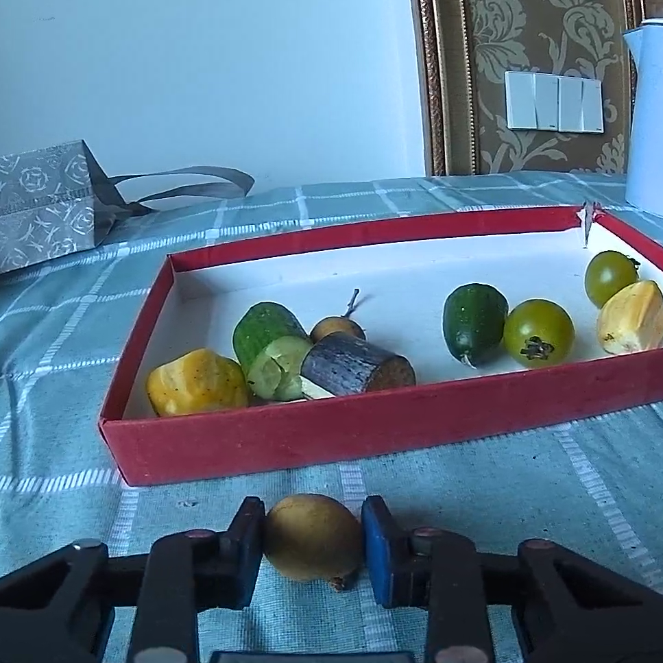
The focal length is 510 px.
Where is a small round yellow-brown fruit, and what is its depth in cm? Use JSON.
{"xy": [312, 537], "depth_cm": 13.2}
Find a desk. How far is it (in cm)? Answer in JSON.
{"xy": [559, 513], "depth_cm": 16.5}
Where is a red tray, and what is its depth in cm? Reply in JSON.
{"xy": [291, 435], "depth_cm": 18.5}
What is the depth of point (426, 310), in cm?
29.0
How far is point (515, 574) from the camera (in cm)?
9.0
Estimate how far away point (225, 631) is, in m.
0.14
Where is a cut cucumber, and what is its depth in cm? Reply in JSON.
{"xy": [274, 352], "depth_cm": 21.5}
